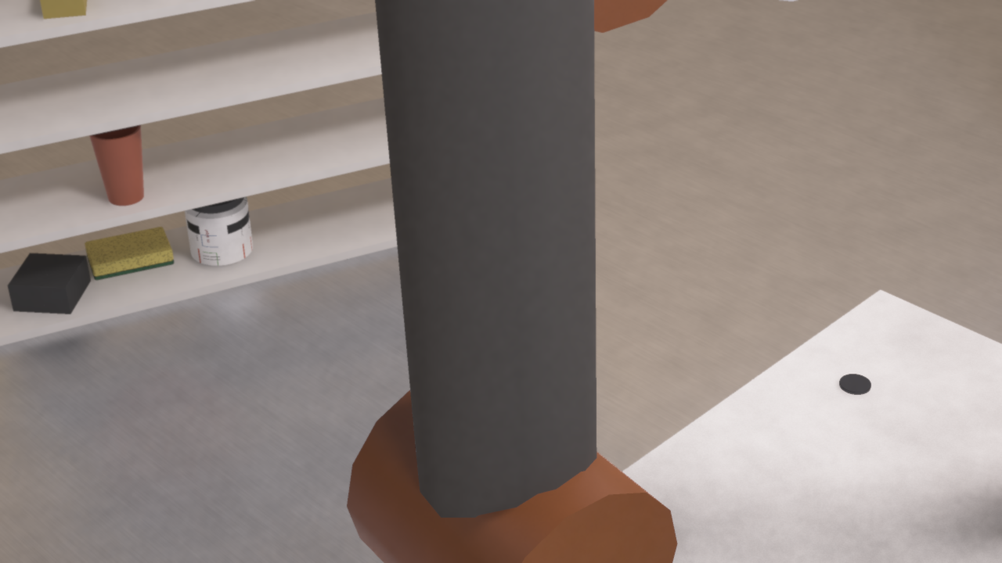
I'm trying to tell which is farther from the camera, point column 202, row 158 or the coin seen at column 855, row 384. Use a full sentence. Of point column 202, row 158 and the coin seen at column 855, row 384, the more remote from the camera is point column 202, row 158.
What's the distance between point column 585, row 26 and the coin seen at column 855, row 384? Use a full sentence. The distance of point column 585, row 26 from the coin seen at column 855, row 384 is about 20.5 in.
Tell me the distance between the camera and point column 866, row 389. Use a full sentence. The z-distance from the camera to point column 866, row 389 is 35.4 in.
Point column 0, row 502: more than 180 in from the lens or not? Write 1 for yes and 0 for no. 0
